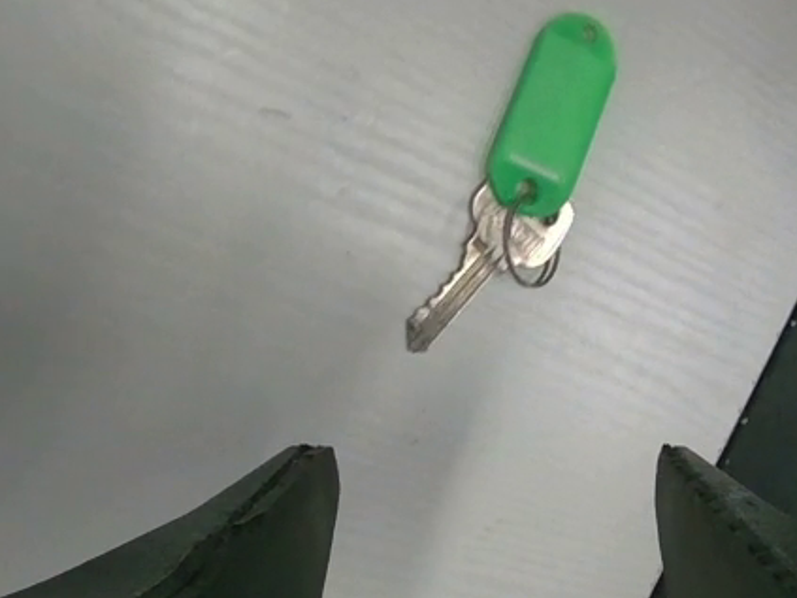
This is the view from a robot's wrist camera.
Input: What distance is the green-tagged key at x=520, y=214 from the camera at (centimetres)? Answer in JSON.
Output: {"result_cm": 20.2}
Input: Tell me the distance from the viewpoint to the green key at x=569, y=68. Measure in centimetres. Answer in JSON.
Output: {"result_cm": 19.5}
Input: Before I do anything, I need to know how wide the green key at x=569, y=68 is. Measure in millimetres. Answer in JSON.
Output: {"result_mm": 23}
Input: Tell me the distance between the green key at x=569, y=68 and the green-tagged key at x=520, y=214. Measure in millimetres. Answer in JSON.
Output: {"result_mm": 36}
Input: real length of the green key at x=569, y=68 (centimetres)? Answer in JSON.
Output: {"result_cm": 4.8}
